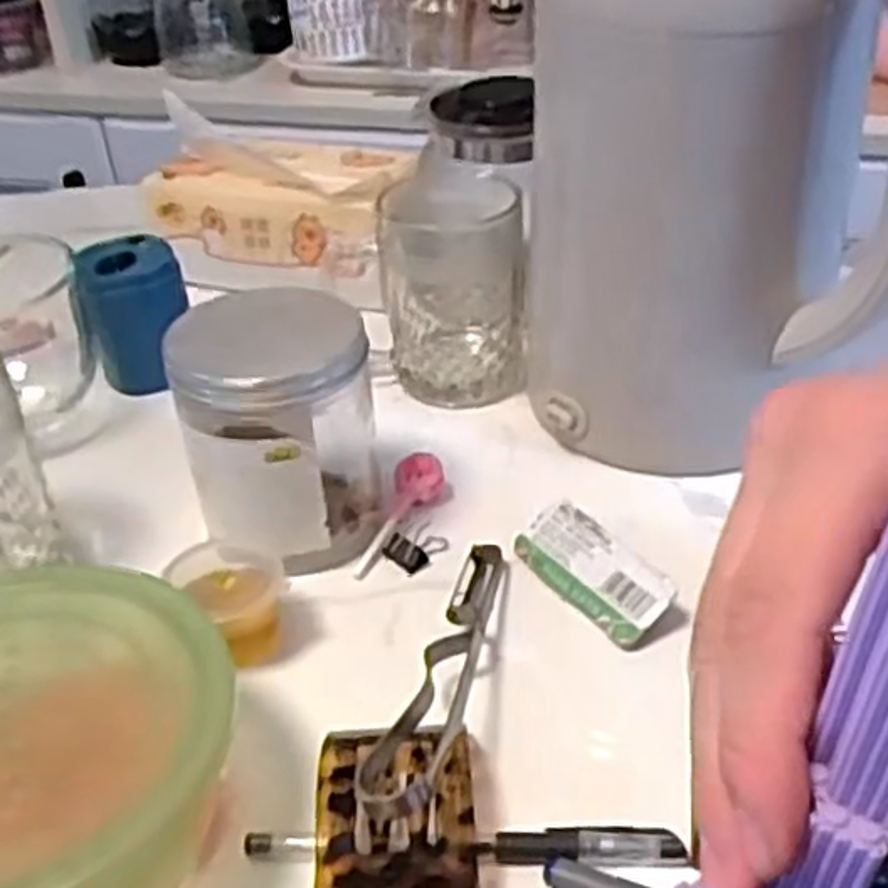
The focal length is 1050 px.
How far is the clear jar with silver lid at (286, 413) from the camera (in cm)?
46.0
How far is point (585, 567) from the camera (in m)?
0.441
